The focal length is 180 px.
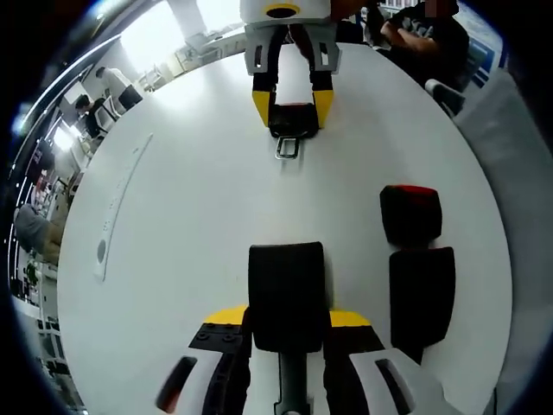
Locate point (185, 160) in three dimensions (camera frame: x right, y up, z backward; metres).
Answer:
(-0.129, 0.076, -0.202)

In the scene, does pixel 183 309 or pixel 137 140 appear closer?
pixel 183 309

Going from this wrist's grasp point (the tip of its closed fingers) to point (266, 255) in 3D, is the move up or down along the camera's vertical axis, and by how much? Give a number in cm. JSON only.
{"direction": "up", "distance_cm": 3.7}

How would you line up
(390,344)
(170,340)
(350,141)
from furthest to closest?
1. (350,141)
2. (170,340)
3. (390,344)

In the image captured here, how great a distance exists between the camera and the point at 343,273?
0.13 metres

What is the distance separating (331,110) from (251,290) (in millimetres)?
221

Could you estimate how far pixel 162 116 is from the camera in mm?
282

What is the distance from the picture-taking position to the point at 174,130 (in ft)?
0.79

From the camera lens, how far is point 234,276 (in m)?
0.14

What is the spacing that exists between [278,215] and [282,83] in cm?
24.1

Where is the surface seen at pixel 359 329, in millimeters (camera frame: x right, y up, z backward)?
(35, -53, -71)

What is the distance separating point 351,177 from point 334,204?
0.108ft

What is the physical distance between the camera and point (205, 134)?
21.6 centimetres

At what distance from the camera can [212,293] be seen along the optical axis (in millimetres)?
136

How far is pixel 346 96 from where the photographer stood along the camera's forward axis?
21.0cm

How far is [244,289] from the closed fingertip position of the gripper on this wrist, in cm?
4.0

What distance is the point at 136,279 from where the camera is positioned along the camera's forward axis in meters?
0.15

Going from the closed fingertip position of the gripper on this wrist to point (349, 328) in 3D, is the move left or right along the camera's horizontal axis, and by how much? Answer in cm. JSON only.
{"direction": "right", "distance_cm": 2.8}

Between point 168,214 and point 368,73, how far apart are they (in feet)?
1.31

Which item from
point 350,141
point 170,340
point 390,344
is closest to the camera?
point 390,344

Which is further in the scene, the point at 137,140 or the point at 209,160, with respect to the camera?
the point at 137,140

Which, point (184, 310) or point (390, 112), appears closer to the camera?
point (184, 310)

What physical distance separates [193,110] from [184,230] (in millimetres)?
236

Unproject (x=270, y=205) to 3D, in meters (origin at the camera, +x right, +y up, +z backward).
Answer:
(-0.012, 0.012, -0.159)

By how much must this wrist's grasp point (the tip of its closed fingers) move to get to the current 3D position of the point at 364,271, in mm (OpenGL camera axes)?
(57, 19, -11)

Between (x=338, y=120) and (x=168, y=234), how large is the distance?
230 mm

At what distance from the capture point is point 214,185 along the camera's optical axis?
17.7cm
